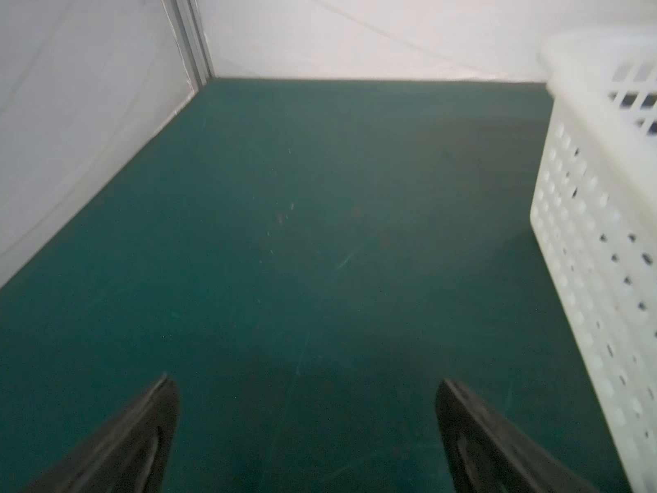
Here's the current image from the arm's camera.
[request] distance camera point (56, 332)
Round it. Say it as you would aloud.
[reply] Seventeen centimetres
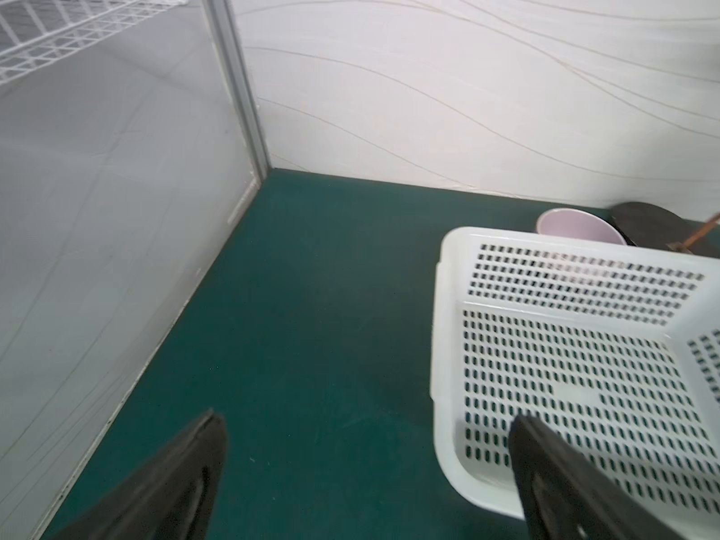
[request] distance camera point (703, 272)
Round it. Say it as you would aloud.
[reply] Thirty-three centimetres
